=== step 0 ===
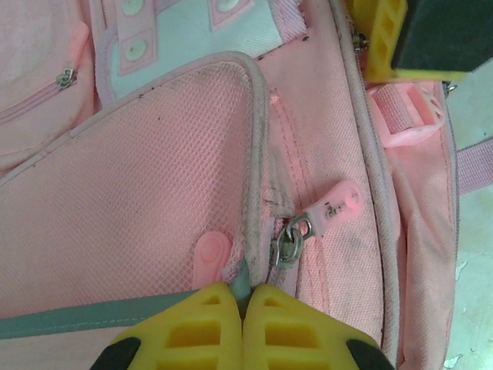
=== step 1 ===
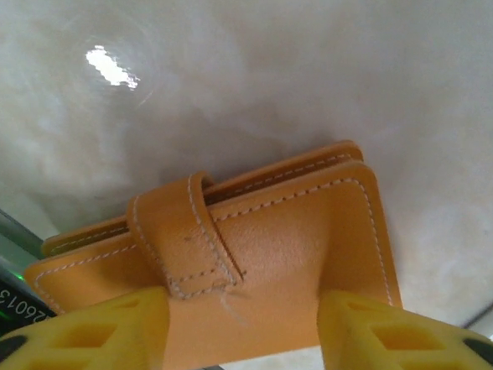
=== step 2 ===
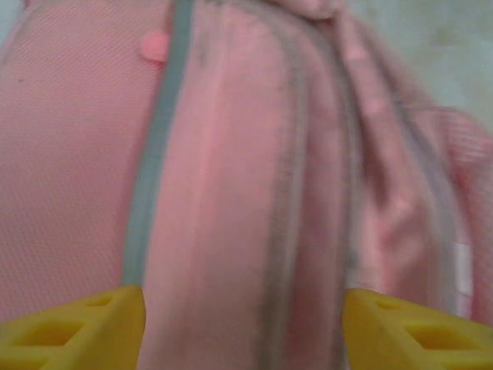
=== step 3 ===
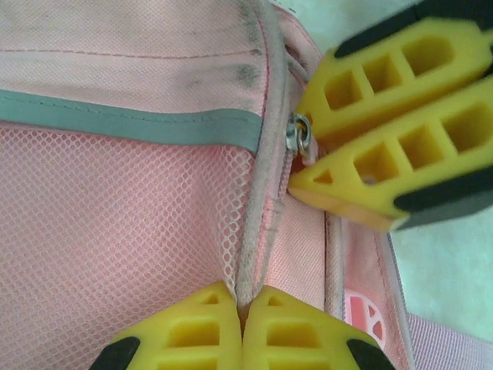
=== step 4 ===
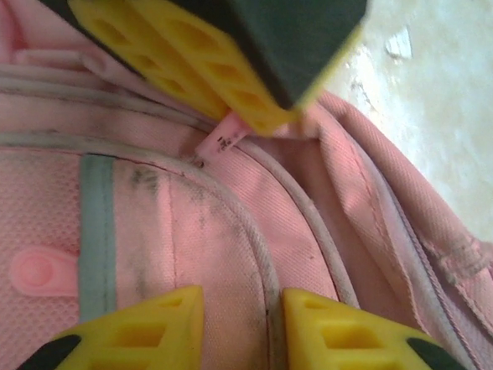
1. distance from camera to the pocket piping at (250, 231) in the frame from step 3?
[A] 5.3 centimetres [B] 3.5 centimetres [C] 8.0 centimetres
C
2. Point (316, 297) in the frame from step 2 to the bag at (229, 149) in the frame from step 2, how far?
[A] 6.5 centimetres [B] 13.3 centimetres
A
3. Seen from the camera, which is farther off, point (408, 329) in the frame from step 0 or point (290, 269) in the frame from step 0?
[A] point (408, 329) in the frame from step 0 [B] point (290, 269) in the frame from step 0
A
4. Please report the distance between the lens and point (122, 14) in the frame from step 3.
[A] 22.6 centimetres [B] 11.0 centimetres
B
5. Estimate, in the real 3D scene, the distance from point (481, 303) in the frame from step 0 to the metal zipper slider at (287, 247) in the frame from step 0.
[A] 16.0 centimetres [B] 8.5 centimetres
A
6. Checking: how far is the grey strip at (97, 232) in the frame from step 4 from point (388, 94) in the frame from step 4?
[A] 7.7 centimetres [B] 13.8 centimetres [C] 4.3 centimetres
B
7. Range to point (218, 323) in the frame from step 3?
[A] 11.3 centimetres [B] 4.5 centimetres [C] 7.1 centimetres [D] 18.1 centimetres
C
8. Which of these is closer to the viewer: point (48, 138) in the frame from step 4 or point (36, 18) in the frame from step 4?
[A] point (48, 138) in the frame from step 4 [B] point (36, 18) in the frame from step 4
A
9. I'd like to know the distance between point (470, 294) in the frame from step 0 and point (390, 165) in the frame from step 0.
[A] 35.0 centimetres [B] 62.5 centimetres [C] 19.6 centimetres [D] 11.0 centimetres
D
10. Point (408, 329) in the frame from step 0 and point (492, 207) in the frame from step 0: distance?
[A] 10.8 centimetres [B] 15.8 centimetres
A
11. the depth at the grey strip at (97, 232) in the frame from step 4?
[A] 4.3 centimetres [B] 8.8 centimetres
B
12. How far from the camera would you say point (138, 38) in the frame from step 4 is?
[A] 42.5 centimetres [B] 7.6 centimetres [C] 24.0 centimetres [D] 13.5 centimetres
B
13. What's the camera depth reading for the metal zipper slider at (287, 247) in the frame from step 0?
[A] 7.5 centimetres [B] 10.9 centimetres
B
